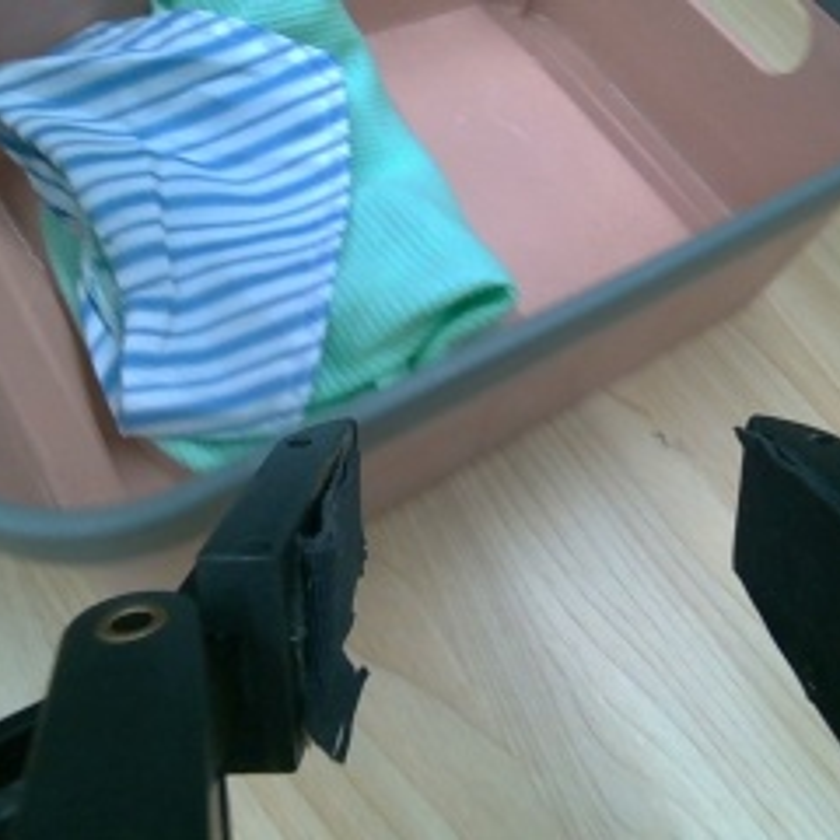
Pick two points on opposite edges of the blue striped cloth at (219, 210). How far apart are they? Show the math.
Real span ≈ 8.7 cm
Edge pixels: (77, 276), (347, 151)
Span in the image = √((347 - 77)² + (276 - 151)²) = 298 px
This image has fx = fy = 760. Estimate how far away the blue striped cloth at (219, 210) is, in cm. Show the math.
Depth = focal length × real span / span in the image = 760 × 8.7 / 298 = 22.2 cm
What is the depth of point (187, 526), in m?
0.12
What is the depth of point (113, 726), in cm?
5.4
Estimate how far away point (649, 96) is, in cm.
30.1
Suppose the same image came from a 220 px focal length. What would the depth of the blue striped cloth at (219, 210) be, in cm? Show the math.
Depth = focal length × real span / span in the image = 220 × 8.7 / 298 = 6.4 cm
